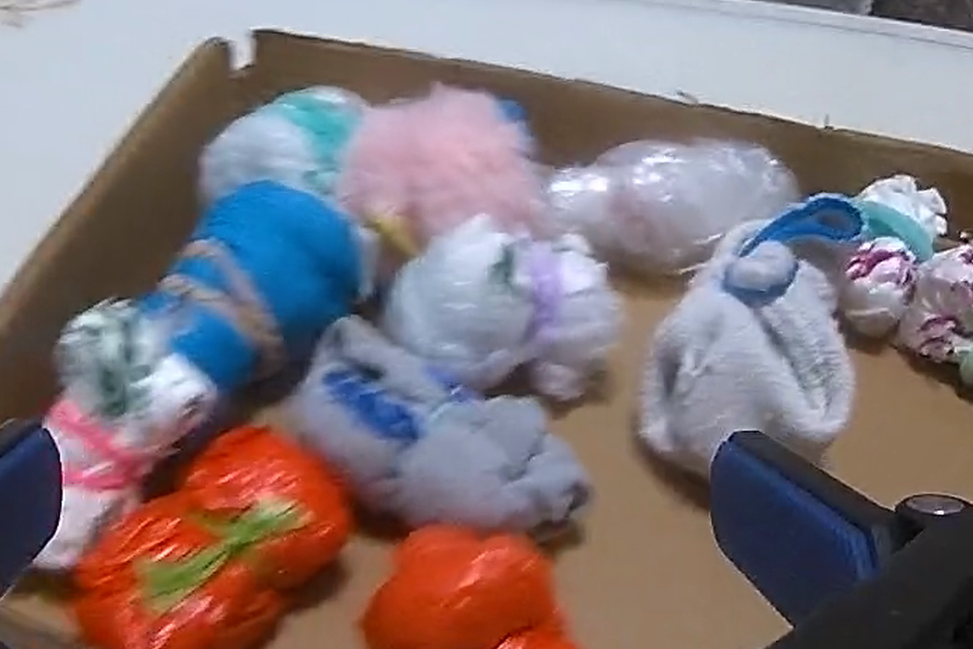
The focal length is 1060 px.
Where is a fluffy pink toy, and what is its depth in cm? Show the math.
Location: (438, 158)
Edges: (339, 182), (530, 154)
Apparent size = √((530 − 339)² + (182 − 154)²) = 193 px
Physical size ≈ 5.8 cm
Depth = focal length × physical size / apparent size = 1060 × 5.8 / 193 = 31.9 cm
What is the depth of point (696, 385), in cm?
25.7
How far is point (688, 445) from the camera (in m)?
0.262
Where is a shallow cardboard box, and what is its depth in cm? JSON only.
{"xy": [656, 600], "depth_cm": 24.8}
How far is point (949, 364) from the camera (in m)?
0.306
